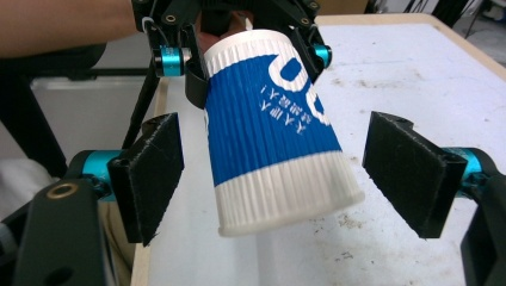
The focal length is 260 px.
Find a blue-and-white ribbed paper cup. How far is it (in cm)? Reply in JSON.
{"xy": [285, 181], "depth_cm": 10.0}
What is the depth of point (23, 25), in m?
0.273
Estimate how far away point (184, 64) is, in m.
0.130
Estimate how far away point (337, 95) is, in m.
0.359
